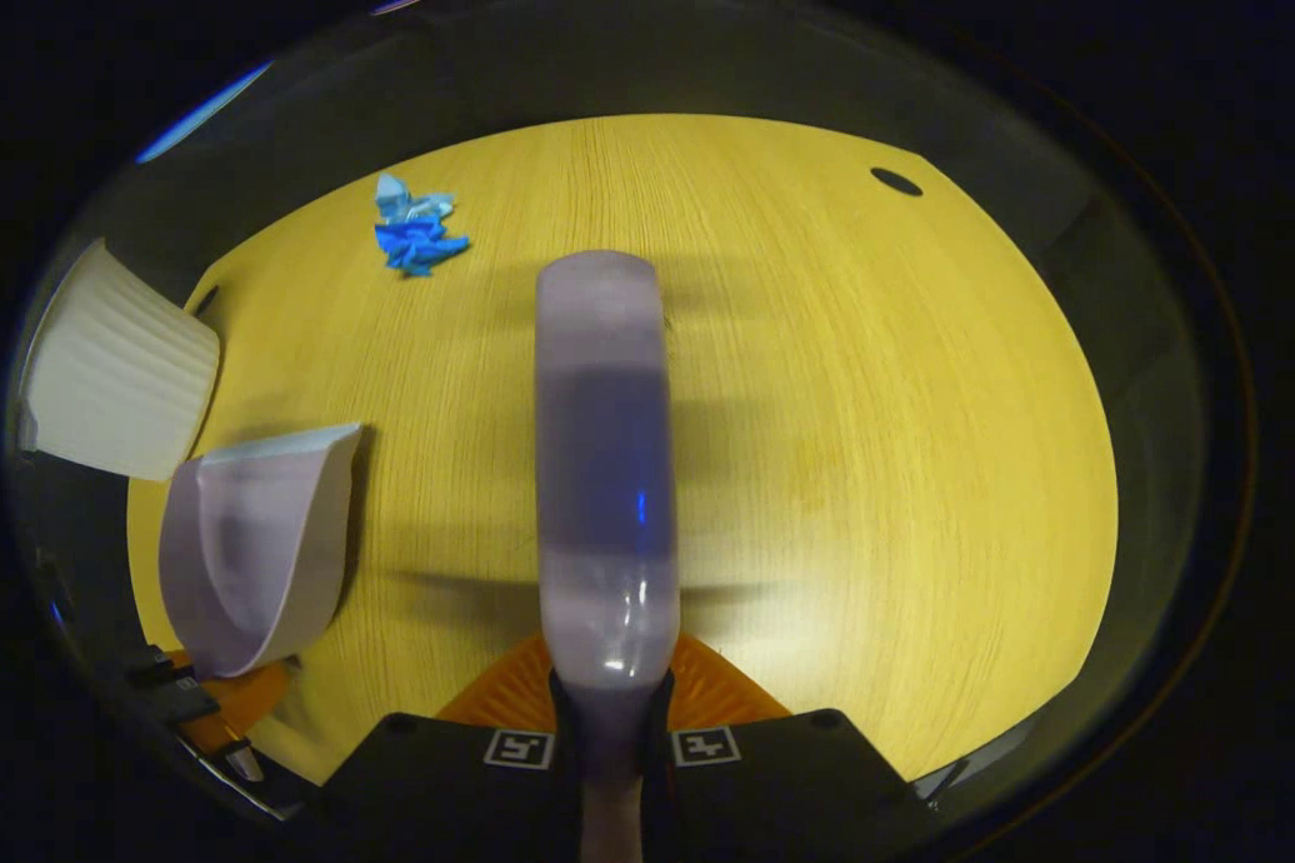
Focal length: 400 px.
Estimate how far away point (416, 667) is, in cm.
17.0
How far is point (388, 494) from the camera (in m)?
0.197
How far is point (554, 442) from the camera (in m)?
0.108
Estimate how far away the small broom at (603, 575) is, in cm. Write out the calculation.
True size: about 3.8 cm
Edge pixels: (538, 577), (676, 573)
Apparent size = sqrt((676 - 538)^2 + (577 - 573)^2) = 138 px
Distance = focal length * true size / apparent size = 400 * 3.8 / 138 = 11.0 cm
